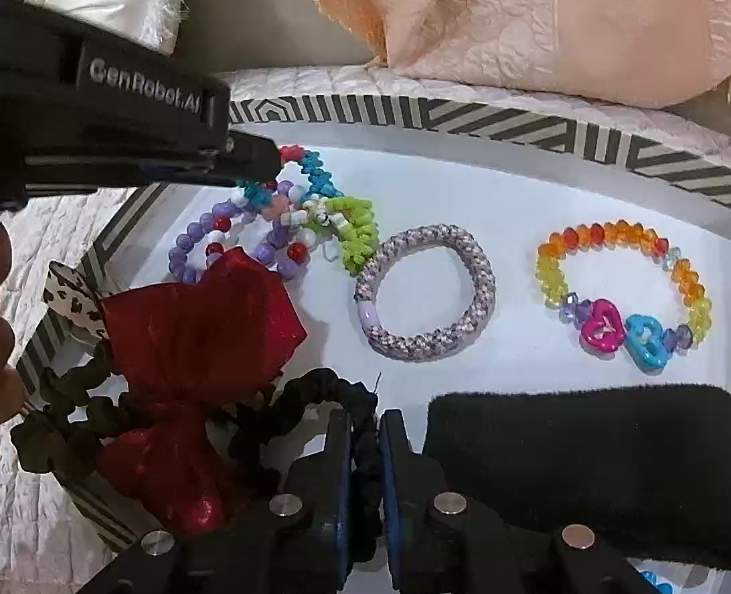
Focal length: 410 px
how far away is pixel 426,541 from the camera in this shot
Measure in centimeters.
About 6.8 cm.
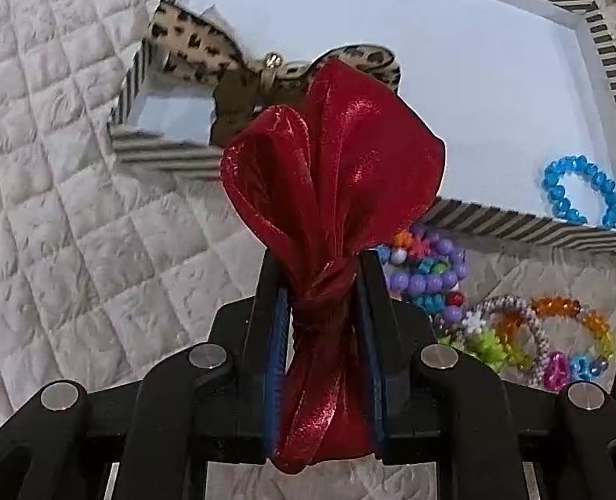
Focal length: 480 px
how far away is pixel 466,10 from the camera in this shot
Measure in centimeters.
About 33.0 cm.
